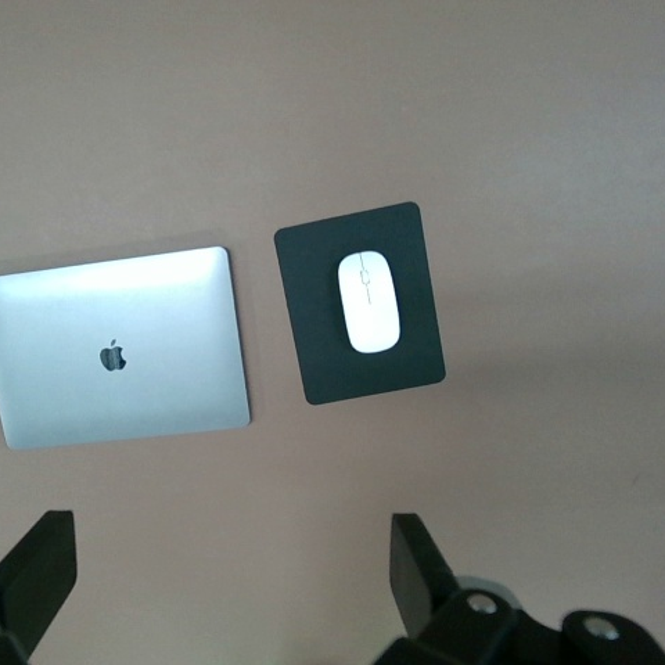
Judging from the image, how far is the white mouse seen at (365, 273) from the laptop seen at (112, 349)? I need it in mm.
Around 304 millimetres, point to point.
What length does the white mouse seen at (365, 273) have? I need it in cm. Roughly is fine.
Estimated 11 centimetres.
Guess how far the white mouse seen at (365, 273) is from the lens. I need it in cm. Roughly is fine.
About 58 centimetres.
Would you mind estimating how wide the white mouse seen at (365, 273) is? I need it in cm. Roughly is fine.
6 centimetres wide.
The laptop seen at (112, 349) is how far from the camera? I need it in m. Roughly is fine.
Looks like 0.63 metres.
